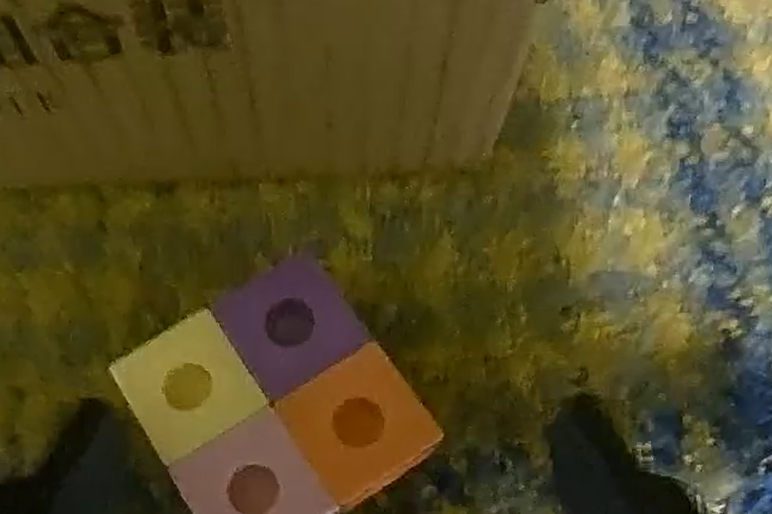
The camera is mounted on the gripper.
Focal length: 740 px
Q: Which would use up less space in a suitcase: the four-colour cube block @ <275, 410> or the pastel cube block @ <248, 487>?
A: The pastel cube block
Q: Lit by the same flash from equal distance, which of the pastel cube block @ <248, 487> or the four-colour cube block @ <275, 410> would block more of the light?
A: The four-colour cube block
